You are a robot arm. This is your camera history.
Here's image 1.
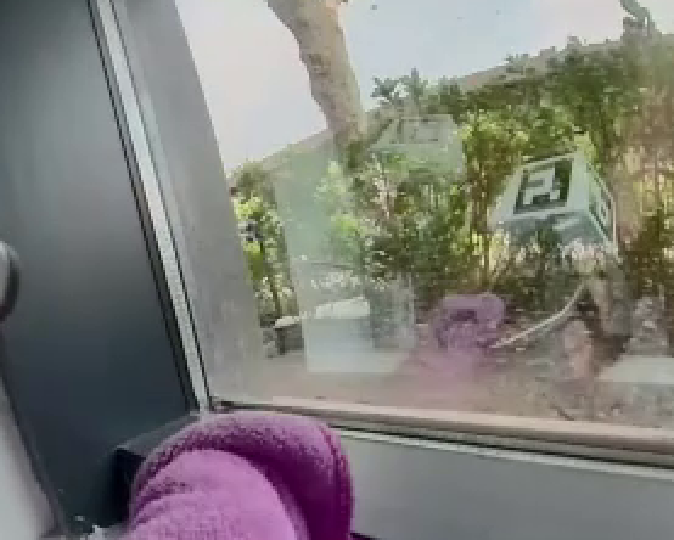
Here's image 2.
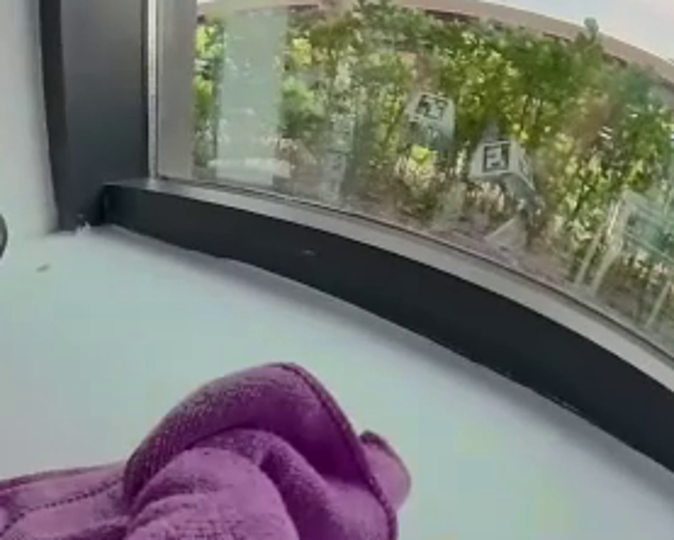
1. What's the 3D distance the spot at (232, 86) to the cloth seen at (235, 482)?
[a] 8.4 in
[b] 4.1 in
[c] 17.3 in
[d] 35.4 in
c
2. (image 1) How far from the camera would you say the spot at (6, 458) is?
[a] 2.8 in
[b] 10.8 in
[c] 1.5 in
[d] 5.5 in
d
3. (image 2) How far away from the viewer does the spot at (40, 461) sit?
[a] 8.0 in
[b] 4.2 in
b
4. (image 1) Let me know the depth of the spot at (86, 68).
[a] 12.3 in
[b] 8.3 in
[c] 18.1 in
b
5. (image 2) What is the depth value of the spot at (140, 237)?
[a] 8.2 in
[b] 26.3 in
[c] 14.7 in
c
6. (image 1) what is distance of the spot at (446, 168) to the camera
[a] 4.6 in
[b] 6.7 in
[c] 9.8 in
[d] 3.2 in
b
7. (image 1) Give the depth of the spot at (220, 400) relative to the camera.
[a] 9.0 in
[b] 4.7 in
a
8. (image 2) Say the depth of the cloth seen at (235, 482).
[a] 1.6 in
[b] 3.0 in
b
